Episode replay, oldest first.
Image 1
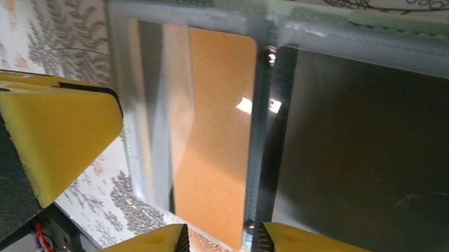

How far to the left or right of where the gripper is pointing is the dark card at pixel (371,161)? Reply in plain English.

Around 3.8 centimeters to the right.

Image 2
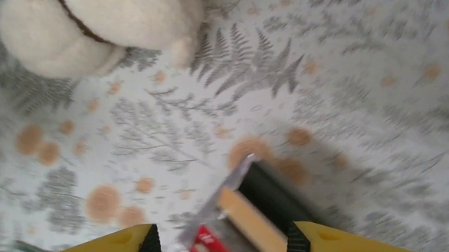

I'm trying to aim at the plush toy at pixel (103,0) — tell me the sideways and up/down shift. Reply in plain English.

Just 11.4 centimeters to the left and 5.7 centimeters up.

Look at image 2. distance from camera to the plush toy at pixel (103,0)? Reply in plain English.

29.1 centimeters or so.

